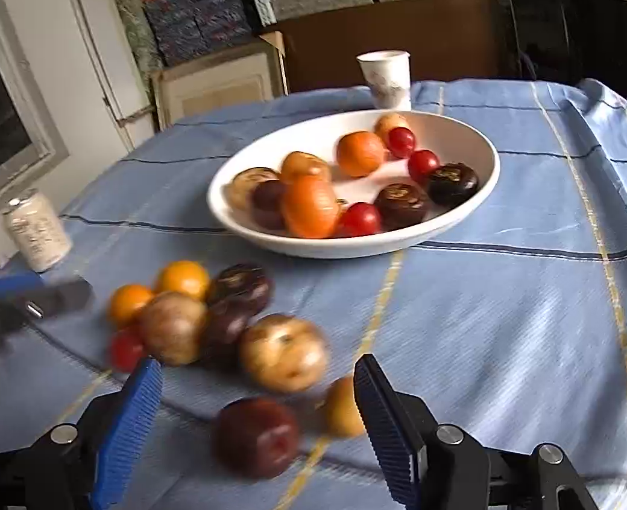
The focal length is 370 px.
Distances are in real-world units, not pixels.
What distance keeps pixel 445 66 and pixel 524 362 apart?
122.5 centimetres

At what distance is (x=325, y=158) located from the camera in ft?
1.270

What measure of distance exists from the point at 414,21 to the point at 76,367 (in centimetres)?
132.0

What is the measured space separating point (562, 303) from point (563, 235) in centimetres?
7.0

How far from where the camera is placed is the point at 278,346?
0.580 ft

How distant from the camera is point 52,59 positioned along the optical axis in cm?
103.8

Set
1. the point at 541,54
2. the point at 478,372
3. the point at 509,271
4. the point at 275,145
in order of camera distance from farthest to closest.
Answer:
the point at 541,54 → the point at 275,145 → the point at 509,271 → the point at 478,372

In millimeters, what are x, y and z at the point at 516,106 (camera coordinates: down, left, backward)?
(-210, -298, -445)

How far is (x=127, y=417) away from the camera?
0.082 metres

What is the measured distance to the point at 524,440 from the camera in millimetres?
134

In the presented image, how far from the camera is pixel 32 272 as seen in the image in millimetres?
351

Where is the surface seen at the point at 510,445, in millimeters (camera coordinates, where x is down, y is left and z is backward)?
(83, -92, -135)

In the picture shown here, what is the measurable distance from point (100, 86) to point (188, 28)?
473 mm

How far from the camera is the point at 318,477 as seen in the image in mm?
144

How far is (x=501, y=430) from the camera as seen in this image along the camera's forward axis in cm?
14.2

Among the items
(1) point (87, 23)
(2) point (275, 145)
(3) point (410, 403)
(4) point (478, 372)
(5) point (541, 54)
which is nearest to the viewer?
(3) point (410, 403)

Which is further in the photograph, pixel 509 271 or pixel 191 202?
pixel 191 202

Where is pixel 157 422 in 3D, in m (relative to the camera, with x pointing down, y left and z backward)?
(0.094, 0.085, -0.179)

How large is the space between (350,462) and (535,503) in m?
0.105

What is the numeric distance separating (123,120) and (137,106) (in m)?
0.103

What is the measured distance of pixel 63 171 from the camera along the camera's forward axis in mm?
1188

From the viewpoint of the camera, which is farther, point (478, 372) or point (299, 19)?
point (299, 19)

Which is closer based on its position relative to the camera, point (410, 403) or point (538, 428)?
point (410, 403)
